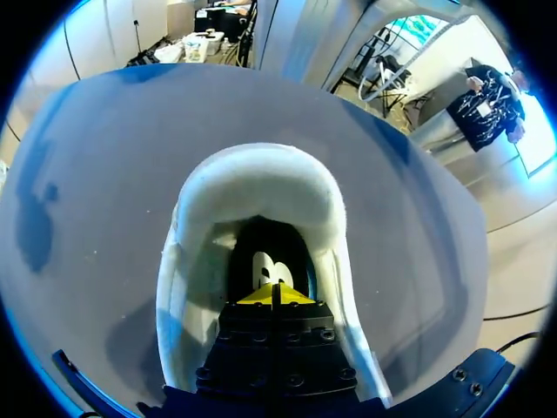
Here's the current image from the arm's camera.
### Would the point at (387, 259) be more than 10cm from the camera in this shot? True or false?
true

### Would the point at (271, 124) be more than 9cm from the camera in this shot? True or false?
true

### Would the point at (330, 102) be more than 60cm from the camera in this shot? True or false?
false

